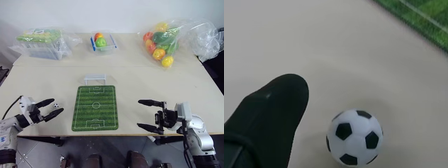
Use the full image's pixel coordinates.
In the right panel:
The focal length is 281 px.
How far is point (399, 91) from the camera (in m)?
0.145
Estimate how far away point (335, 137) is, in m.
0.106
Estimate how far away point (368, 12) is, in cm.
18.9
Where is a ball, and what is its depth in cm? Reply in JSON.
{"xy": [354, 137], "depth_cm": 10.4}
